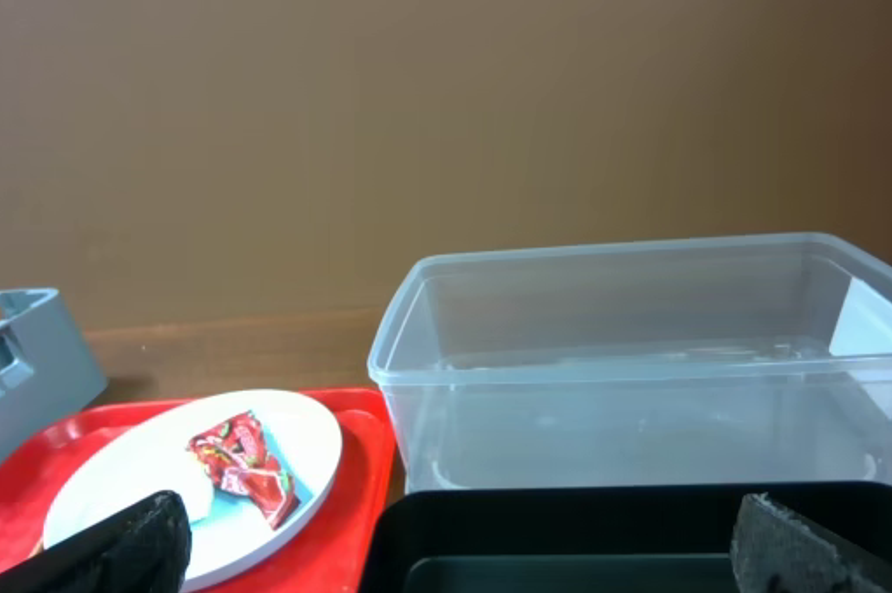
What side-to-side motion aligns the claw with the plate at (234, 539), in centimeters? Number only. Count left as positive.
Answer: +13.8
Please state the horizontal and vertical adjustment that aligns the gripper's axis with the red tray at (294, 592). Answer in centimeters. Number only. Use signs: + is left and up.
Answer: [+9.2, -19.7]
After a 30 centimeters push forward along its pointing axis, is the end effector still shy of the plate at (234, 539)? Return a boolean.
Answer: false
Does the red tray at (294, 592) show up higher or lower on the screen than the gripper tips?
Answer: lower
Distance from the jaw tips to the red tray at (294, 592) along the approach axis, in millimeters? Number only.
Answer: 145
